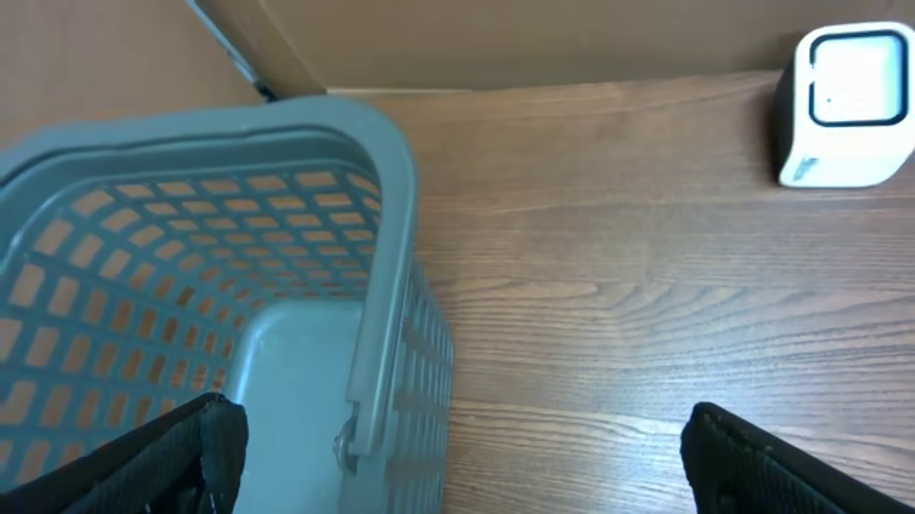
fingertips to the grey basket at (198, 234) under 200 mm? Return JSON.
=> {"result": false}
